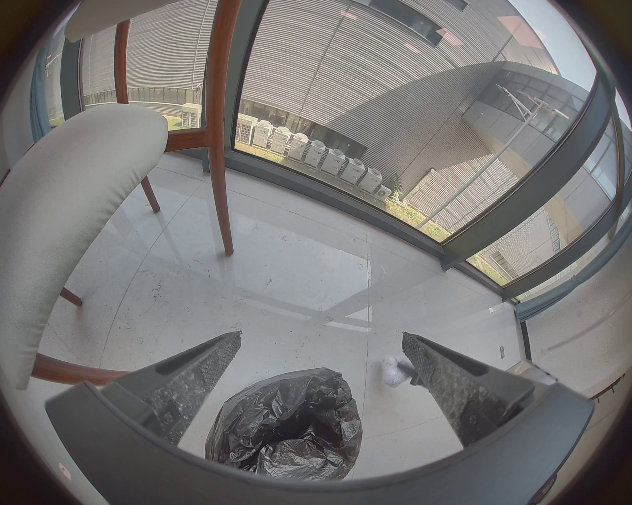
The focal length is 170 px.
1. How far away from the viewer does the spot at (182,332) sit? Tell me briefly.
The depth of the spot at (182,332) is 36.4 cm.
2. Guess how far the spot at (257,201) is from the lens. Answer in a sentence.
The spot at (257,201) lies at roughly 68.5 cm from the camera.
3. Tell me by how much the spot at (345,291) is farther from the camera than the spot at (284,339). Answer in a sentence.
Seen from the camera, the spot at (345,291) lies further off than the spot at (284,339) by about 16.5 cm.
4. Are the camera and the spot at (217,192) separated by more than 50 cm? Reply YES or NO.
NO.
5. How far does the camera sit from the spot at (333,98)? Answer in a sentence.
The z-distance from the camera to the spot at (333,98) is 50.8 cm.
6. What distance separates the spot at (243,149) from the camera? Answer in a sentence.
Relative to the camera, the spot at (243,149) sits at a depth of 70.6 cm.
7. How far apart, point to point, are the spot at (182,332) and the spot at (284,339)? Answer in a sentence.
The spot at (284,339) lies at a distance from the spot at (182,332) of about 29.1 cm.
